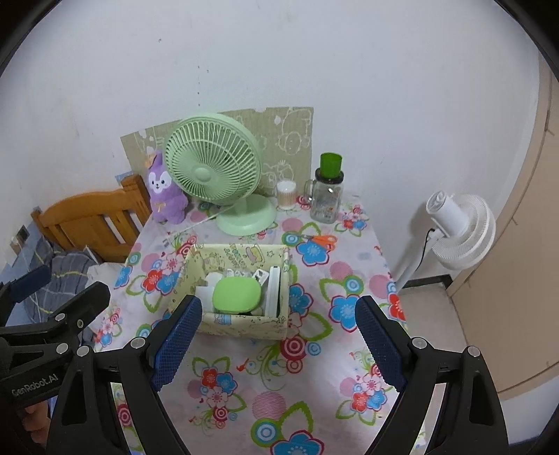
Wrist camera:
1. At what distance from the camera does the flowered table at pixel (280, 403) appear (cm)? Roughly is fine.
About 29 cm.
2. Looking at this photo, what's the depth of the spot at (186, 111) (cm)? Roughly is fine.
About 47 cm.
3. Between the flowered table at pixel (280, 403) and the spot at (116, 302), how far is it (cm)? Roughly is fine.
About 45 cm.
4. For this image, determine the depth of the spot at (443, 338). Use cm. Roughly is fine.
About 92 cm.
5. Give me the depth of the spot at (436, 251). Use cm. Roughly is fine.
About 62 cm.
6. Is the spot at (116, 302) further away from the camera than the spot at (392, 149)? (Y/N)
N.
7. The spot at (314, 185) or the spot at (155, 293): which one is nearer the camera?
The spot at (155, 293).
